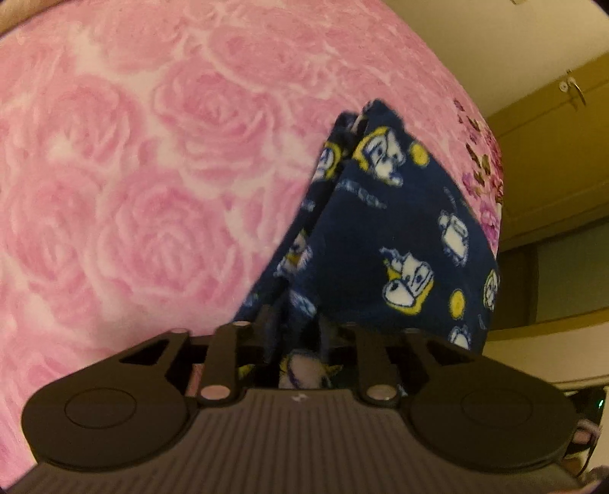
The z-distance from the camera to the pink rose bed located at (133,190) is 18.9 cm.
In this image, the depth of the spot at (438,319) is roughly 20.8 cm.
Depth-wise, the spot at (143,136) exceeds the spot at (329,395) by 14.1 cm.
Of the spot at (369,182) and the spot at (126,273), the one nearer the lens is the spot at (126,273).
